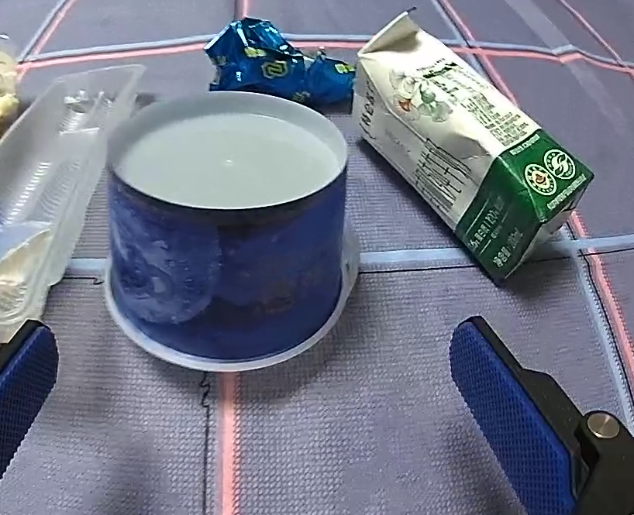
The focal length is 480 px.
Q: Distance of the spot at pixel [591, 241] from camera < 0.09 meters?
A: no
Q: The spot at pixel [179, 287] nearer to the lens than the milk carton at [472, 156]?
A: yes
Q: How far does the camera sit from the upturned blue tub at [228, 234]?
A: 0.110 meters
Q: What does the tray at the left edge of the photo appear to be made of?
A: Clear plastic
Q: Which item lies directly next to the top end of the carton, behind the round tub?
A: A crumpled, shiny blue wrapper
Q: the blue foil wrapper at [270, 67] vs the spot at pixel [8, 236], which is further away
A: the blue foil wrapper at [270, 67]
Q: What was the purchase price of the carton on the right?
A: The purchase price cannot be determined from the photo.
